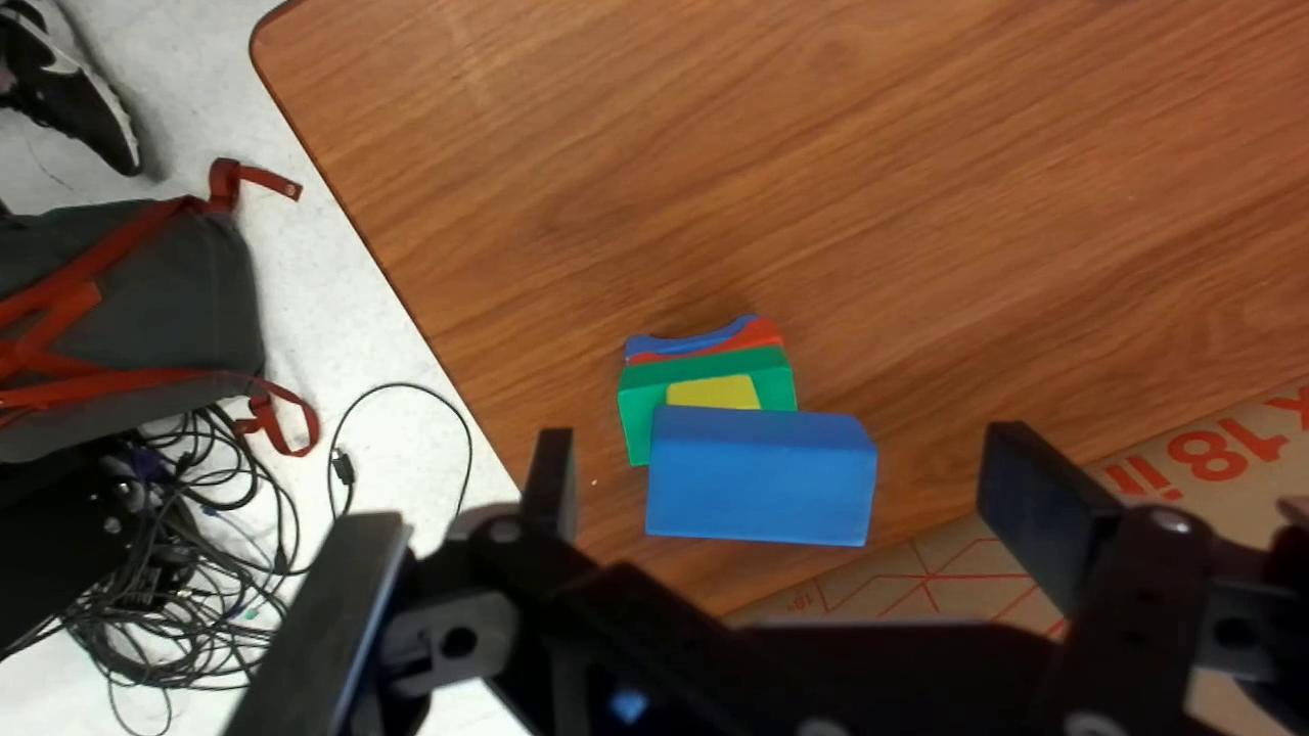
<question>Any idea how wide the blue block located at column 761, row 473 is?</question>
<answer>36mm or so.</answer>
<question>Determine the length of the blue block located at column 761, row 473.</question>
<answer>Roughly 59mm at its longest.</answer>
